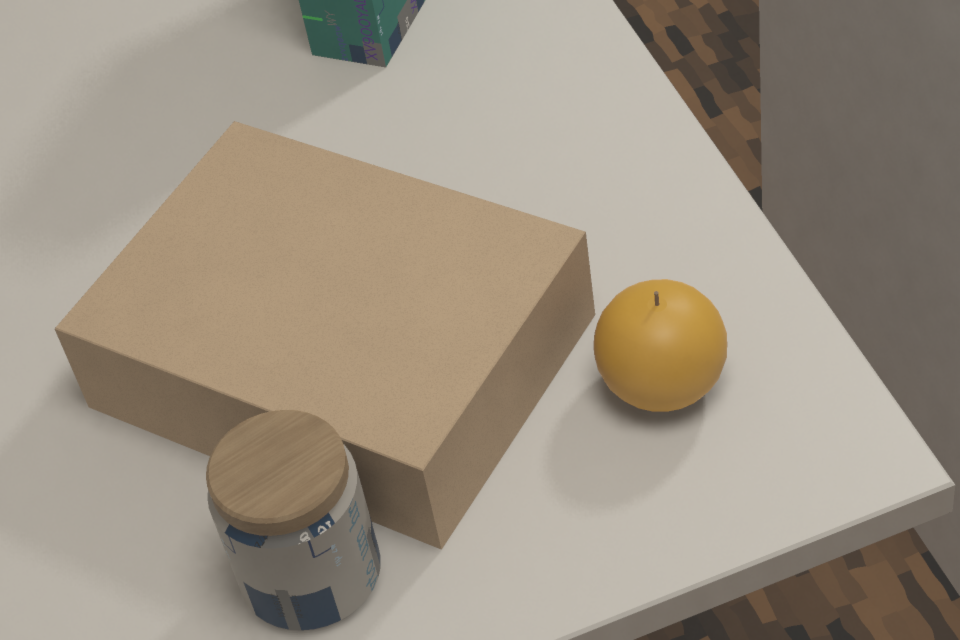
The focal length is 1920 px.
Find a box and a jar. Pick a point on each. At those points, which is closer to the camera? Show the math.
Box: pixel (337, 318), depth ~ 112.8 cm
Jar: pixel (293, 519), depth ~ 100.3 cm
Depths: 100.3 < 112.8
Closer to the camera: jar
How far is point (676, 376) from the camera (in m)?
1.104
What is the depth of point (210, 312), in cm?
114.4
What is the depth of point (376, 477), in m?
1.081
